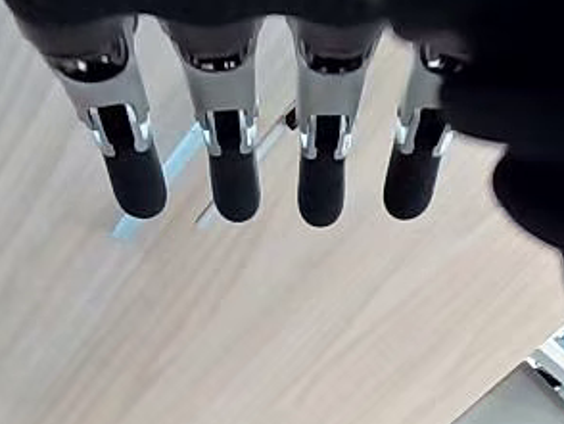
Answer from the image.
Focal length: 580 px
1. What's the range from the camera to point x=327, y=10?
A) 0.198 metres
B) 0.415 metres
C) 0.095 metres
C) 0.095 metres
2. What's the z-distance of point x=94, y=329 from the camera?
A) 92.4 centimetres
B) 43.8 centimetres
B) 43.8 centimetres
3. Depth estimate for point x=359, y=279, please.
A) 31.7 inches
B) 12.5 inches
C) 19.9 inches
C) 19.9 inches
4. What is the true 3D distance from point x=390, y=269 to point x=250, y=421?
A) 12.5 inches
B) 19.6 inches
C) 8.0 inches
C) 8.0 inches
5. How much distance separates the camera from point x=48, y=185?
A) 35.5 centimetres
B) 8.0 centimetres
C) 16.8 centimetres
A) 35.5 centimetres
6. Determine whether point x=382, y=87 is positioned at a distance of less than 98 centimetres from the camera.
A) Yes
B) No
A) Yes
